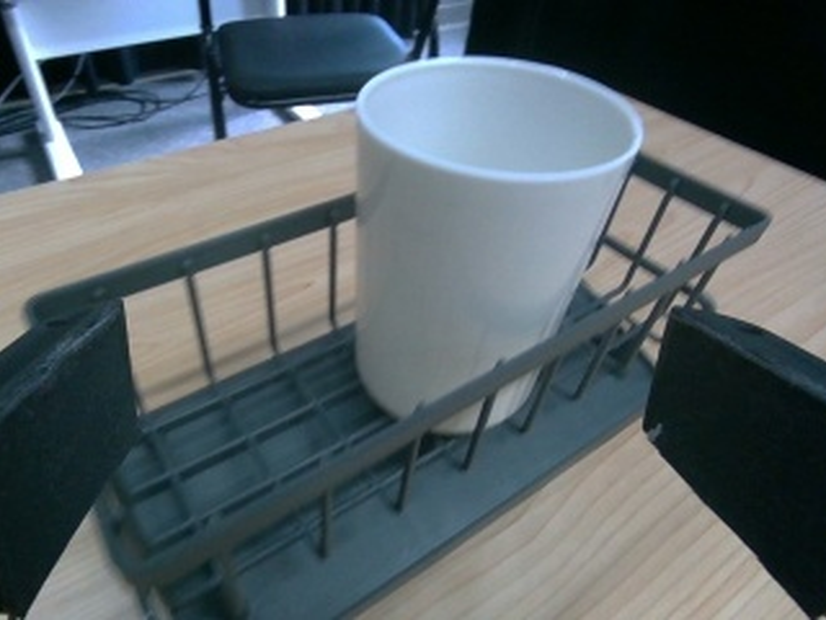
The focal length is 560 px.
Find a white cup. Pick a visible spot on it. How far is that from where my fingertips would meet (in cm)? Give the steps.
Where the fingertips would meet: at (389, 342), depth ≈ 11.2 cm
White cup: at (499, 140), depth ≈ 17.6 cm
Forward = object depth − fingertip depth = 17.6 − 11.2 = 6.4 cm
Right of the fingertips ≈ 4.1 cm
Down from the fingertips ≈ -6.0 cm
Straight-line distance = √(forward² + right² + down²) = √(6.4² + 4.1² + (-6.0)²) = 9.7 cm
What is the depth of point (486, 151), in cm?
17.9
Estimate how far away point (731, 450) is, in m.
0.074
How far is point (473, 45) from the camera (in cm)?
129.3
